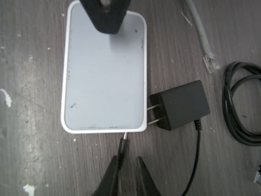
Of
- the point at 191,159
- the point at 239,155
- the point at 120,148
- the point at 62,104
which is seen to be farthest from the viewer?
the point at 239,155

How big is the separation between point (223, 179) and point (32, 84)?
0.241 metres

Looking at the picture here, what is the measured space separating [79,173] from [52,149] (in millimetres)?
33

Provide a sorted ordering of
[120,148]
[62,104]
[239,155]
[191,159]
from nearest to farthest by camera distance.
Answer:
[62,104] < [120,148] < [191,159] < [239,155]

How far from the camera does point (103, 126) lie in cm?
8.9

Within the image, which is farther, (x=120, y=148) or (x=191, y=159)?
(x=191, y=159)

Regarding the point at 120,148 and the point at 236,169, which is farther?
the point at 236,169

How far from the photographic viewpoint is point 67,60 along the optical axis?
86 mm

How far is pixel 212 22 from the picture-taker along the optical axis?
0.162 m

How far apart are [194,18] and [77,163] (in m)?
0.207

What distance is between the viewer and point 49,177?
3.72 inches

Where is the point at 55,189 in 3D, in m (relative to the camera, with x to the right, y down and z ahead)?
(-0.067, 0.076, 0.095)

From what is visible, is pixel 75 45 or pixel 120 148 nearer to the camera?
pixel 75 45

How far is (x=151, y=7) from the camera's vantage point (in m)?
0.138

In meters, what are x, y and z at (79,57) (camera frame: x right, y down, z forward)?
(-0.042, -0.031, 0.089)

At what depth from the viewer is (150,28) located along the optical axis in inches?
5.29

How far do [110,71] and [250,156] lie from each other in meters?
0.219

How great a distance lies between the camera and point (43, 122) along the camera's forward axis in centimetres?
9.7

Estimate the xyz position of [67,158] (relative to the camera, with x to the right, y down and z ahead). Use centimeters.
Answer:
(-5.8, 5.2, 9.9)

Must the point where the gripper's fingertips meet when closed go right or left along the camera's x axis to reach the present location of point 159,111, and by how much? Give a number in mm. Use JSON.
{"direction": "right", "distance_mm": 32}

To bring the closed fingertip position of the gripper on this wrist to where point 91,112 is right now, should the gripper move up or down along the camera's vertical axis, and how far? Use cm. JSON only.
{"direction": "up", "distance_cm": 4.0}

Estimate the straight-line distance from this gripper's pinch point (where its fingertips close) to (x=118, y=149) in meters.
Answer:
0.020

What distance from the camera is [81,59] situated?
0.292ft

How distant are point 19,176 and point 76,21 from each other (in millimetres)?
131

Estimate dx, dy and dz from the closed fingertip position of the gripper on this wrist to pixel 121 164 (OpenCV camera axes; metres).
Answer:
(-0.005, 0.012, 0.017)

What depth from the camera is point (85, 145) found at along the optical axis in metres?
0.104

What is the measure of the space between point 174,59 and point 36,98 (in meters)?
0.153
